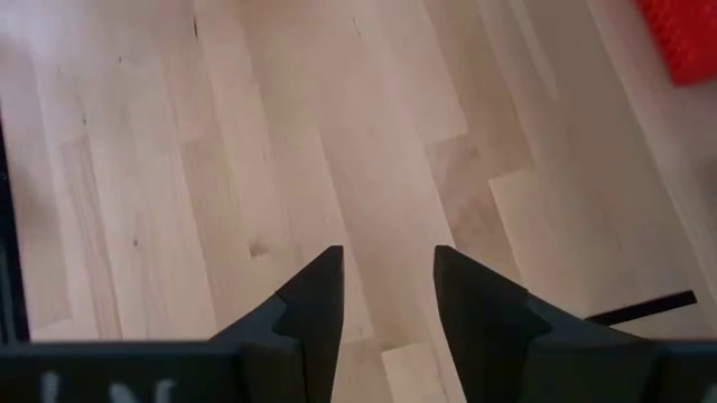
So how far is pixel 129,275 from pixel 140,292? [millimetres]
Roughly 20 mm.
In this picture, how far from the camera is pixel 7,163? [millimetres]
Roughly 379 mm.
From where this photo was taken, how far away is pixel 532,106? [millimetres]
Roughly 344 mm.
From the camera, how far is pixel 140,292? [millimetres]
Roughly 349 mm.
